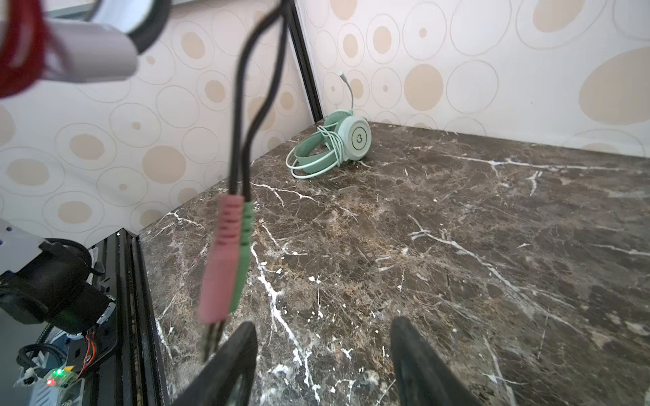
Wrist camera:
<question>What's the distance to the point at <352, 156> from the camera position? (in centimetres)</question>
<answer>55.0cm.</answer>
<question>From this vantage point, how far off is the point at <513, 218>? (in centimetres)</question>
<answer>34.0cm.</answer>
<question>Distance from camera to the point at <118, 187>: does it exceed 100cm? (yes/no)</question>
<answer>No.</answer>
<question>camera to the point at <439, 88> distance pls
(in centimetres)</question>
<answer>54.8cm.</answer>
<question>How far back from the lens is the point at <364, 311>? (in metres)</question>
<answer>0.295m.</answer>
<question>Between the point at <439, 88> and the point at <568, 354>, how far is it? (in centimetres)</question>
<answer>51.3cm.</answer>
